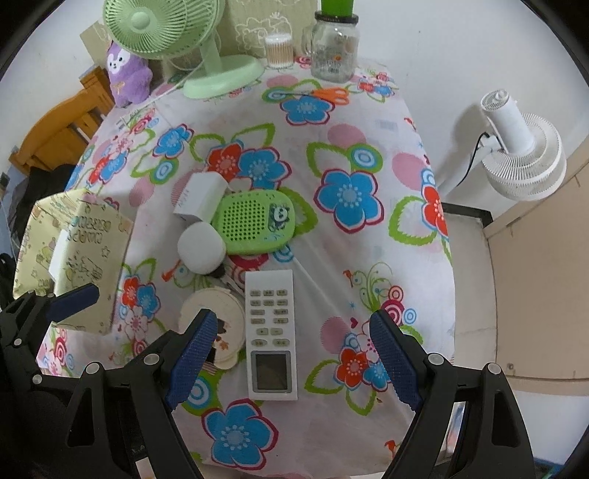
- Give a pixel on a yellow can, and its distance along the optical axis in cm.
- I don't see any yellow can in this image.
- How far is the white round puck at [201, 248] away from pixel [454, 205]? Tell me briefly.
- About 120.7 cm.
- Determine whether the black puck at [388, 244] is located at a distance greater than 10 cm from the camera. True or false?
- I can't answer that: there isn't a black puck in the photo.
- At which pixel can you see the white charger block, and how far away, in cm?
- [201, 197], 22.0 cm
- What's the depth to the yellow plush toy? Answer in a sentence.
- I can't answer that: there isn't a yellow plush toy in the photo.
